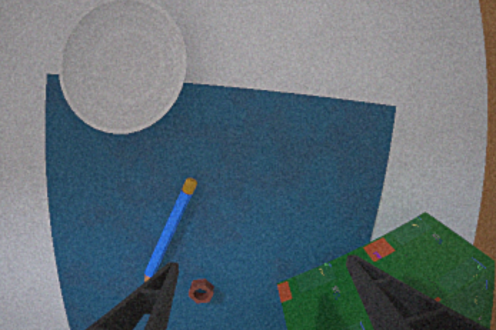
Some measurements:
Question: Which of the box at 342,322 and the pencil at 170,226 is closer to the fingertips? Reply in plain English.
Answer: In the comparison of the pencil at 170,226 and the box at 342,322, the gripper's nearest is the box.

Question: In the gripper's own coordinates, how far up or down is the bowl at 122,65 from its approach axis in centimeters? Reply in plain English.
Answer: From the hand camera's perspective, the bowl is offset from the gripper centerline by 8.3 cm up.

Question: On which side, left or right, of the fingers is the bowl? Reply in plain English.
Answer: Compared with the jaws, the bowl is off to the left.

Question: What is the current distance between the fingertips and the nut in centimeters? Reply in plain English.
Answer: Measured at the fingertips, my distance to the nut is 16.6 cm.

